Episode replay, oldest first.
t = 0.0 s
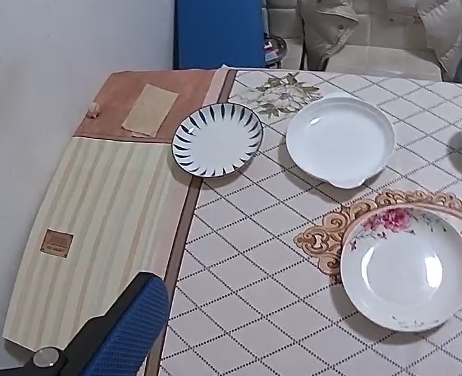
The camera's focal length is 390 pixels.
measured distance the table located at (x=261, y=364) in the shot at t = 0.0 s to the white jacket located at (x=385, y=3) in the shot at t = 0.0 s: 1105 millimetres
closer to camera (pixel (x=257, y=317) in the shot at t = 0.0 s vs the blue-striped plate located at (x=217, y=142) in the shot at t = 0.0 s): pixel (x=257, y=317) in the shot at t = 0.0 s
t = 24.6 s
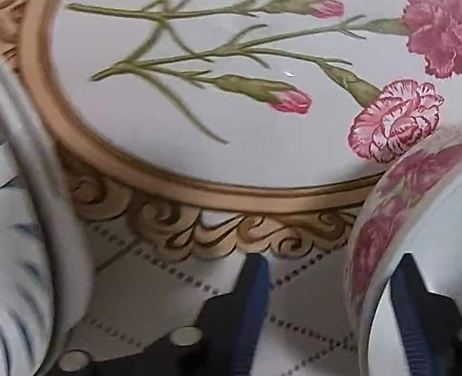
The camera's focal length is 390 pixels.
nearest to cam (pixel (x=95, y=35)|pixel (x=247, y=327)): pixel (x=247, y=327)
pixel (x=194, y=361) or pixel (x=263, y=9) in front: pixel (x=194, y=361)
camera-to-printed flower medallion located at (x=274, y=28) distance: 143 millimetres
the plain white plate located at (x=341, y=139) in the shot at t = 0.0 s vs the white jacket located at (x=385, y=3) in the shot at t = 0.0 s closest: the plain white plate
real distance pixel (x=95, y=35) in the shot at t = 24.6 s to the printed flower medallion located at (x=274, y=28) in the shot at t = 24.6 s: 75 millimetres
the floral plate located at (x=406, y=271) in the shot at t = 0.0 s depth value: 521 millimetres
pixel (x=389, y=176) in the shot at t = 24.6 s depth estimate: 134 millimetres
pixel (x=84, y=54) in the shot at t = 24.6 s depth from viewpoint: 149 millimetres
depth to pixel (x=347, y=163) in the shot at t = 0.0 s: 646 millimetres
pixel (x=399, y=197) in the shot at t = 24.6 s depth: 115 millimetres
